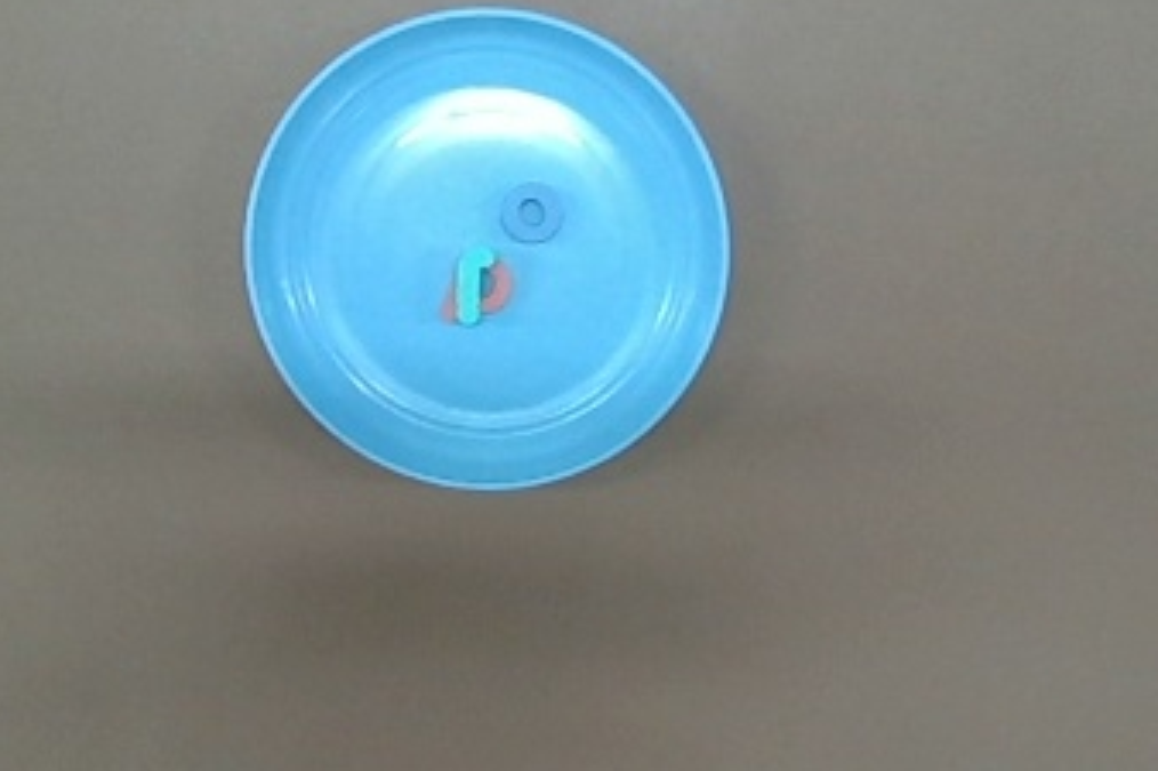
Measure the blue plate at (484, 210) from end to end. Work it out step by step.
Real size ≈ 19.6 cm
Edge pixels: (248, 250), (728, 250)
Size in pixels = 728 - 248 = 480 px
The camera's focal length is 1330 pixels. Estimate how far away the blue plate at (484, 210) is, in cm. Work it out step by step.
Depth = focal length * real size / size in pixels = 1330 * 19.6 / 480 = 54.3 cm
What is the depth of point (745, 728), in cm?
60.8
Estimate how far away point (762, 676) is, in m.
0.605
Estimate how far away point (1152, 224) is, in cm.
58.1
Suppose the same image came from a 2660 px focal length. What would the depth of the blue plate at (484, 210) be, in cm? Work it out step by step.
Depth = focal length * real size / size in pixels = 2660 * 19.6 / 480 = 108.6 cm
